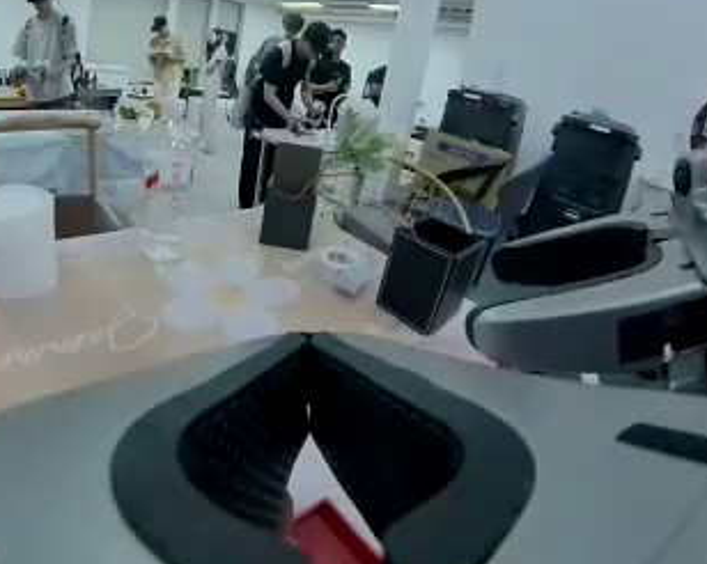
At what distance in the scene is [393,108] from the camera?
246.9 centimetres

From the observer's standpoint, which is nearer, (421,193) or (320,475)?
(320,475)

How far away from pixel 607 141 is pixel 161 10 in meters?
5.693

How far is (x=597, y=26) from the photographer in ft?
6.527

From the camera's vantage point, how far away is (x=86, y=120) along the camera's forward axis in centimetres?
79.9

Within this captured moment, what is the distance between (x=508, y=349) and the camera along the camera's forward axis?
0.140 metres

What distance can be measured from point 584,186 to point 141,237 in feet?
8.178

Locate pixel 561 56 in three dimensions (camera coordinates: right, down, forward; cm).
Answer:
(177.9, -167.9, 223.3)

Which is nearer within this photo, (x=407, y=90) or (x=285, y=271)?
(x=285, y=271)

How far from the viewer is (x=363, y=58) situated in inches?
167.00

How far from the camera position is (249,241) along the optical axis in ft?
1.779

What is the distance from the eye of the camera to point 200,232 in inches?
20.65

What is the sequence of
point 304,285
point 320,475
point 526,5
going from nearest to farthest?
point 320,475 → point 304,285 → point 526,5

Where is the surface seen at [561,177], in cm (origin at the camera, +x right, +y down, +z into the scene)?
(141.8, -61.5, 213.1)

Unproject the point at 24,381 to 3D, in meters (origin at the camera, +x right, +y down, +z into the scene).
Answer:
(-0.278, 0.112, 0.237)

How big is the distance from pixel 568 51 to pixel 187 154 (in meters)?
3.136

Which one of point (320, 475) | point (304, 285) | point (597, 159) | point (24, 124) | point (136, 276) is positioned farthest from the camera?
point (597, 159)

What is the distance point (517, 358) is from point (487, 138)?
2.578 metres

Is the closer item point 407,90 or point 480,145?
point 480,145

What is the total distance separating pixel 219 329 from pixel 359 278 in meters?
0.187

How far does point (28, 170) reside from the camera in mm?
1168

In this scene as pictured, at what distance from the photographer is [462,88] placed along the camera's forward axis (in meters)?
2.276

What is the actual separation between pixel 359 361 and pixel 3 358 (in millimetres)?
357
